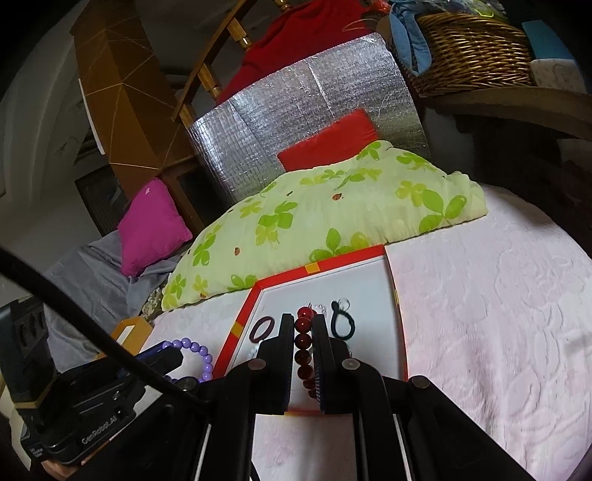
> camera to point column 130, row 138 distance pls
(A) 36.5 centimeters
(B) 76.4 centimeters
B
> Tell me the distance from the camera to point column 203, row 275.
(A) 81.7 centimeters
(B) 122.3 centimeters
(C) 54.5 centimeters
C
> If you stretched a string from point column 203, row 275 straight to point column 436, row 149, how long would it be?
(A) 163.6 centimeters
(B) 97.0 centimeters
B
